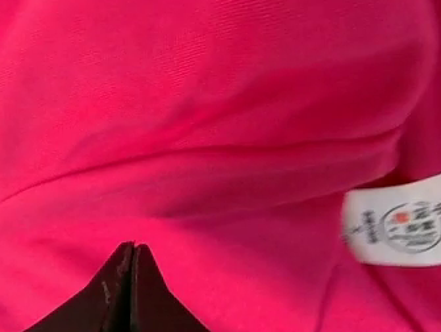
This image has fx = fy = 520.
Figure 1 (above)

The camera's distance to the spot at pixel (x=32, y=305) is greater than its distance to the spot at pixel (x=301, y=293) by 3.1 cm.
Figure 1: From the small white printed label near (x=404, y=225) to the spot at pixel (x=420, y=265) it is 1.4 cm.
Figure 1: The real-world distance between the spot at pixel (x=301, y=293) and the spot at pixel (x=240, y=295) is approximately 1.9 cm.
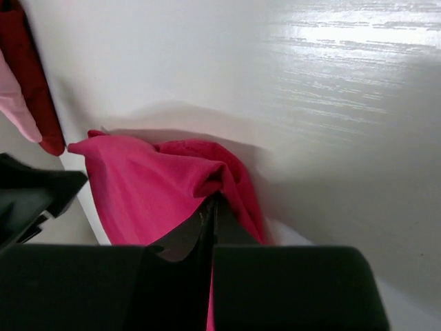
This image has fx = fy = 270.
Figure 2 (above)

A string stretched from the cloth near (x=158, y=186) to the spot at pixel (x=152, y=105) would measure 5.2 cm.
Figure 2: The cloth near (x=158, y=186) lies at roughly 17.5 cm from the camera.
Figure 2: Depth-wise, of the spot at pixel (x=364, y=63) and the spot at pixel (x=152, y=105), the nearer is the spot at pixel (x=364, y=63).
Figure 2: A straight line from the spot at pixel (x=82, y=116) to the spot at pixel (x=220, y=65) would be 25.2 cm long.
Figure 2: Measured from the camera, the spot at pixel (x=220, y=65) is 11.5 cm away.
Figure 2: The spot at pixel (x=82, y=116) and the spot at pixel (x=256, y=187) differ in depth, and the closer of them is the spot at pixel (x=256, y=187).
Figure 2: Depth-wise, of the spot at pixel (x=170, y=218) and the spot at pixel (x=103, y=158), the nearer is the spot at pixel (x=170, y=218).
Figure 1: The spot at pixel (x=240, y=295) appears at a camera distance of 16.7 cm.
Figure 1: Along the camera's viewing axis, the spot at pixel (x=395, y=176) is 13.8 cm out.
